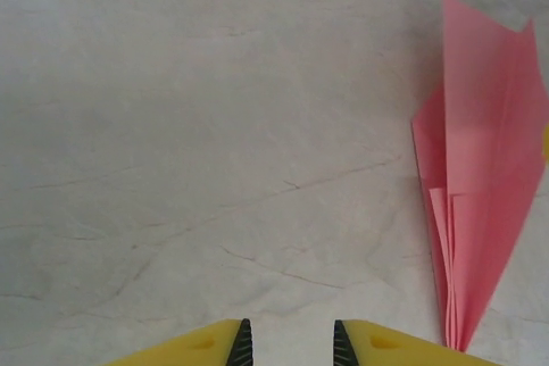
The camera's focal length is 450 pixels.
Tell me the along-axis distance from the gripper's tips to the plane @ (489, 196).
0.143 m
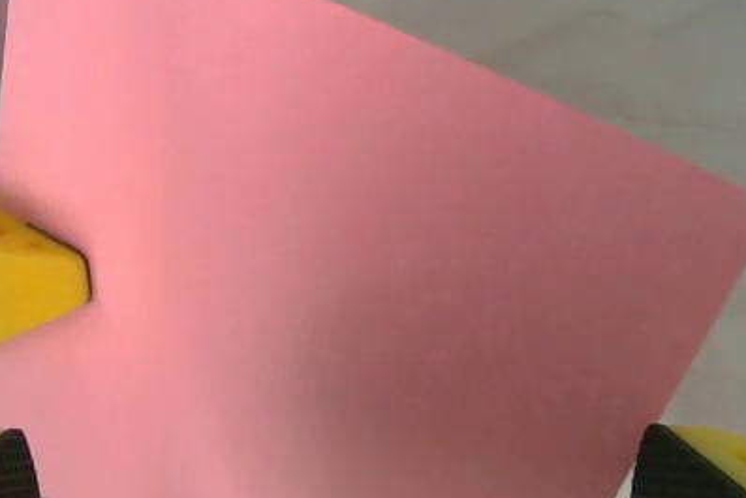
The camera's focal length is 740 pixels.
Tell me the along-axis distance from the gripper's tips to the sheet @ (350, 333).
0.049 m
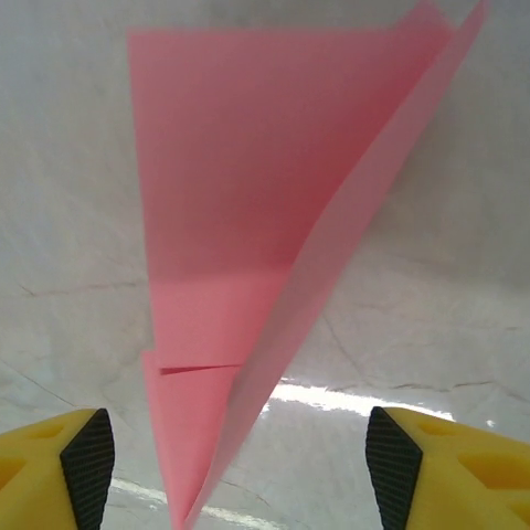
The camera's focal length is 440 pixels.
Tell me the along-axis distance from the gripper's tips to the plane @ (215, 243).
0.068 m
